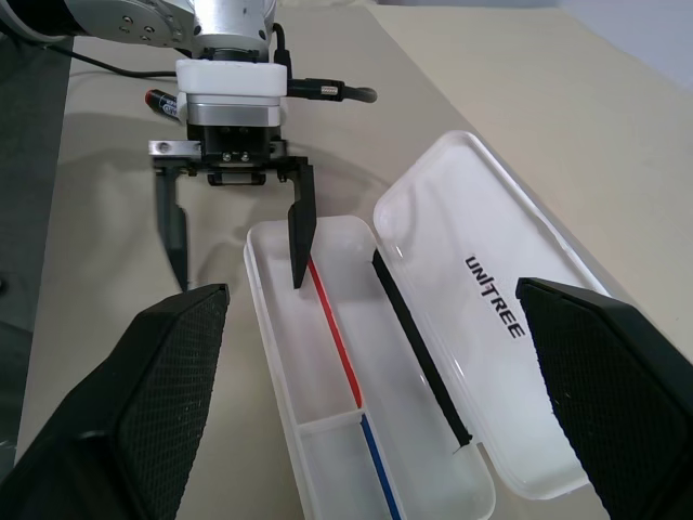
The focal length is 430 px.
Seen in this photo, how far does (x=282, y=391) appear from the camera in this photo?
231 millimetres

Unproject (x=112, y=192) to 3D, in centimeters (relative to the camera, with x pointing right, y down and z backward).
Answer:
(-17.5, -5.1, -32.6)

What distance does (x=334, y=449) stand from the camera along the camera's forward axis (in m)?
0.22

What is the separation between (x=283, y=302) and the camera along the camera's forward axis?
277 millimetres

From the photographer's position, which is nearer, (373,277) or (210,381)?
(210,381)

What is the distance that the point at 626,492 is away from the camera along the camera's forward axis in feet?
0.21

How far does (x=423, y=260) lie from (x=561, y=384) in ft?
0.57

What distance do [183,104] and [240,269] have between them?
11.6cm

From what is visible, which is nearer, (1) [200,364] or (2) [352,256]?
(1) [200,364]

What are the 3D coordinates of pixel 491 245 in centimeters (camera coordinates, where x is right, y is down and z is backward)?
(8.1, -0.7, -22.7)

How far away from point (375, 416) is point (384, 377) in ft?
0.08

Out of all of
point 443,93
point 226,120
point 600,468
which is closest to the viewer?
point 600,468

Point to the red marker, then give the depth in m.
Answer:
[164,105], 0.369 m

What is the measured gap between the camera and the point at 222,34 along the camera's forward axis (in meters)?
0.23

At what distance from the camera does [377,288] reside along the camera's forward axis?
0.971 ft

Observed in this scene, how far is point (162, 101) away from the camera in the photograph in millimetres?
367

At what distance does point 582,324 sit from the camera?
0.248ft

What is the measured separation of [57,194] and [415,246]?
270mm

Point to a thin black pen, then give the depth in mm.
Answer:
(421, 349), 263 mm
